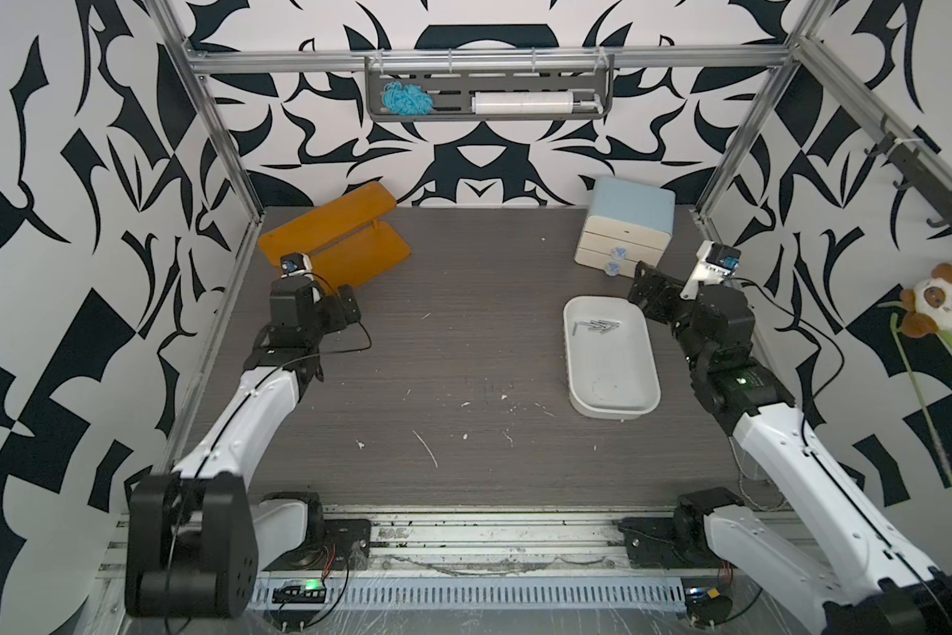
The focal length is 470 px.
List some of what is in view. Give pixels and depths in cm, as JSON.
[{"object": "teal scrubber ball", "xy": [399, 96], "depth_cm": 92.1}, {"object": "white roll in rack", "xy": [482, 103], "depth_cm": 91.7}]
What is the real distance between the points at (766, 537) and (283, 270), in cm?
73.7
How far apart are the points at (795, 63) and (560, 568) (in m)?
1.02
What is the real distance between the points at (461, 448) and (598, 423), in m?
0.26
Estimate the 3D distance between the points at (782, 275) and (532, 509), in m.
0.70
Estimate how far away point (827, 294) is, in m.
0.87
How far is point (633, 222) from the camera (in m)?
0.99
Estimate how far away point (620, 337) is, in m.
0.99
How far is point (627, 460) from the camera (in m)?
0.84
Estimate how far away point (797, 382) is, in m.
0.94
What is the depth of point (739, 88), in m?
1.01
